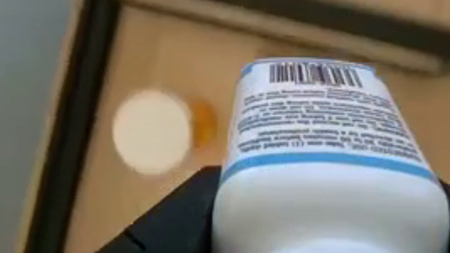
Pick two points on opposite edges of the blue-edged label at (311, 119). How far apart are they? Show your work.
Physical size ≈ 3.3 cm
Endpoints: (232, 119), (402, 120)
Apparent size = √((402 − 232)² + (120 − 119)²) = 170 px
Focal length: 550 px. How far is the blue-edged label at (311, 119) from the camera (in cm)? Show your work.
Depth = focal length × physical size / apparent size = 550 × 3.3 / 170 = 10.7 cm
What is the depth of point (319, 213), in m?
0.080
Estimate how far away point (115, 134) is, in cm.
30.4
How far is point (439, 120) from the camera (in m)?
0.335
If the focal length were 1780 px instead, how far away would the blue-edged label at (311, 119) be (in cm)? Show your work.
Depth = focal length × physical size / apparent size = 1780 × 3.3 / 170 = 34.6 cm
